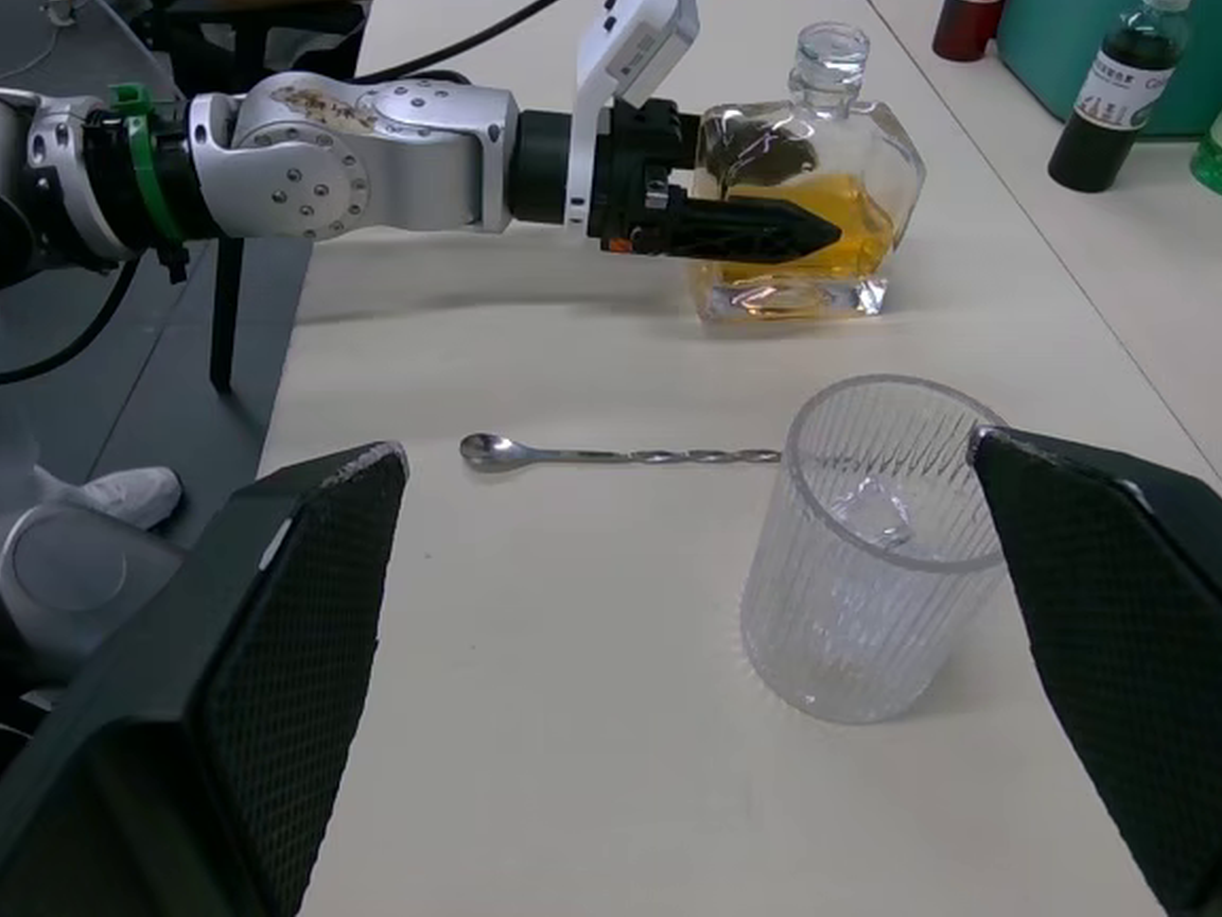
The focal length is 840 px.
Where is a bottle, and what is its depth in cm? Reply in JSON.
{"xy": [1146, 41], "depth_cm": 43.1}
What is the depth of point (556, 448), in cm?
34.3
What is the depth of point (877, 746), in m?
0.266
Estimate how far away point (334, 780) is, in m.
0.079
